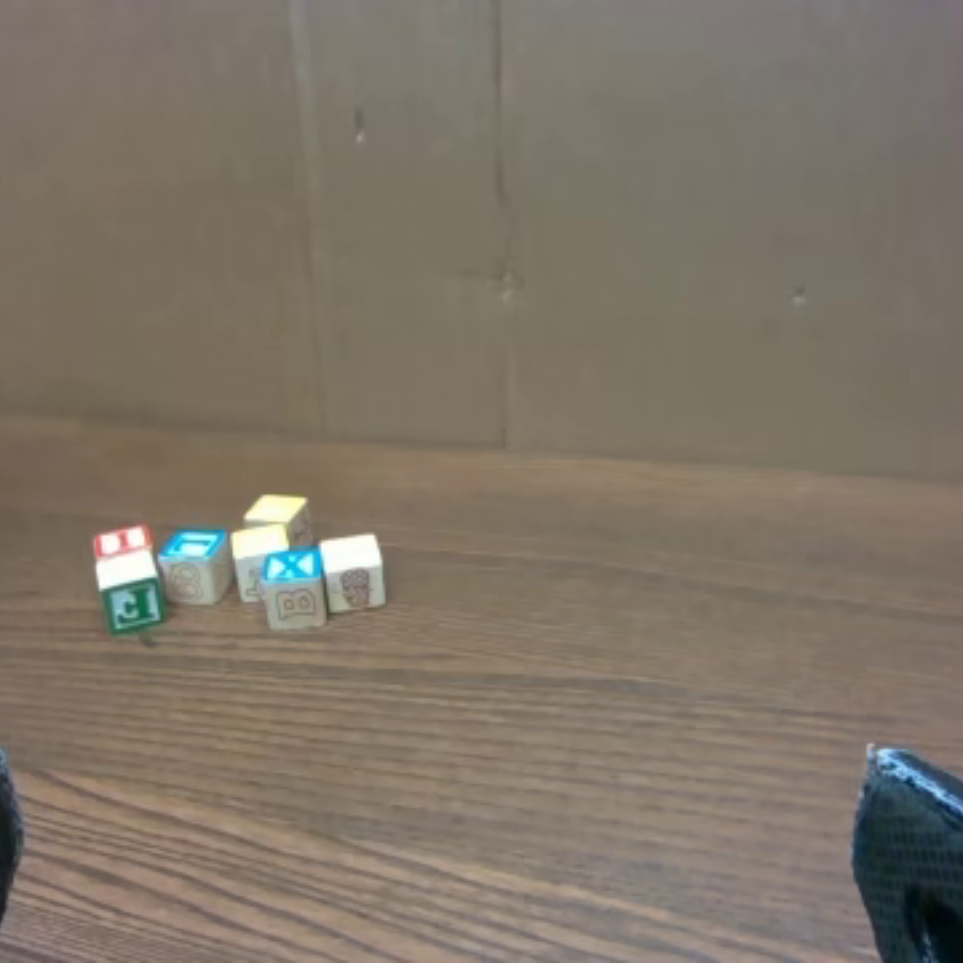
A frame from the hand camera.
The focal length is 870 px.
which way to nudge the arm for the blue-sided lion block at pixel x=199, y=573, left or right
Looks like left.

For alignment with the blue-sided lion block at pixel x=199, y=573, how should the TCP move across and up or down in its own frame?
Go 12.8 cm to the left and 17.3 cm down.

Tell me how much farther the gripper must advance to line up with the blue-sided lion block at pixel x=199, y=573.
Roughly 33.7 cm.

